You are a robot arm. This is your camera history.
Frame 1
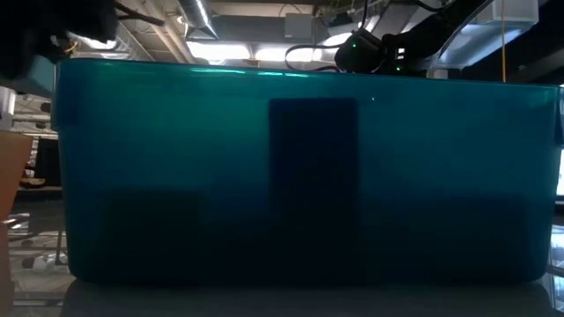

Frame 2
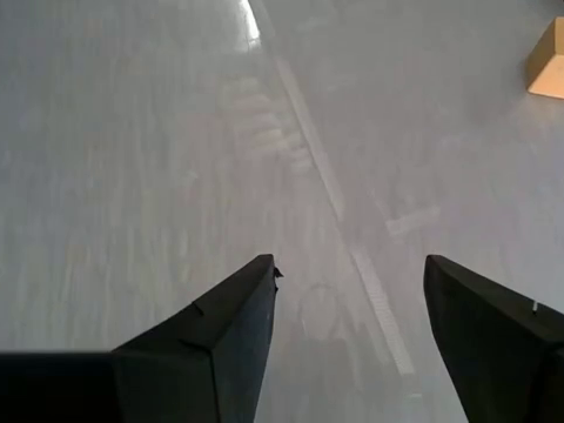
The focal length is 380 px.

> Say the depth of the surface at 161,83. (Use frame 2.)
25.3 centimetres
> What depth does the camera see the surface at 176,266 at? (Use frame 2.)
20.3 centimetres
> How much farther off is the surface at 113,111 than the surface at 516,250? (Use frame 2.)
5.6 centimetres
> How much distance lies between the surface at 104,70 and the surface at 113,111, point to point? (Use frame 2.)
3.6 centimetres
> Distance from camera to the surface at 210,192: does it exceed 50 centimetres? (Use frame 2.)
Nope
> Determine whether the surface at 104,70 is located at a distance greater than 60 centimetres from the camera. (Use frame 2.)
Nope
